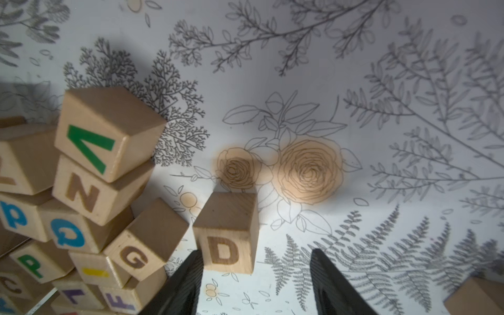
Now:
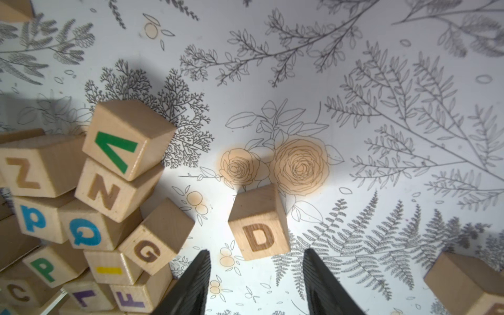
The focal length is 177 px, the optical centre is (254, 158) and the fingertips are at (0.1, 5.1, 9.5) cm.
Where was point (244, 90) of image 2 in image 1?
[245, 79]
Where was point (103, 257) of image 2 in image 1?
[88, 259]
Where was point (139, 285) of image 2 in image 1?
[128, 288]
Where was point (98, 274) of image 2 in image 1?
[85, 276]
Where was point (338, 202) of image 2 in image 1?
[351, 214]
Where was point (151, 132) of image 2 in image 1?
[132, 128]
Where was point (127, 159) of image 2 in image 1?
[104, 159]
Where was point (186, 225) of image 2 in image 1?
[178, 229]
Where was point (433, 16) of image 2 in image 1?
out of view
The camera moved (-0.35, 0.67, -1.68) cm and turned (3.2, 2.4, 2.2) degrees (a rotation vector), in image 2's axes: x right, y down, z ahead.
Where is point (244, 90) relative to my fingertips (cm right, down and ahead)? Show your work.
Match in image 1: (245, 79)
Lens distortion: small
With the camera's turn undone = (245, 79) rotated by (-3.2, -2.4, -2.2) degrees = (235, 91)
Shift in x = 235 − 244 = -9 px, too small to triangulate
Depth ≈ 10.6 cm
Right of the camera ≈ -0.6 cm
Down from the camera ≈ -3.8 cm
Offset = (right, down, depth) − fingertips = (-0.6, -3.8, 10.6) − (0.1, 5.1, 9.5) = (-0.7, -8.9, 1.1) cm
Between the fingers? no
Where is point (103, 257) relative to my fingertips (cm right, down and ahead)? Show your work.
Match in image 1: (88, 259)
Lens distortion: small
With the camera's turn undone = (88, 259) rotated by (-3.2, -2.4, -2.2) degrees = (72, 284)
Shift in x = 72 − 103 = -31 px
Pixels from centre = 72 − 254 = -182 px
Depth = (focal length × move right − pixels from centre × move ahead) / shift = (177 × (-0.35) − (-182) × (-1.68)) / (-31) = (-61.95 − 305.76) / (-31) = -367.71 / (-31) = 11.9 cm
Right of the camera ≈ -10.3 cm
Down from the camera ≈ 6.3 cm
Offset = (right, down, depth) − fingertips = (-10.3, 6.3, 11.9) − (0.1, 5.1, 9.5) = (-10.4, 1.2, 2.4) cm
Between the fingers? no
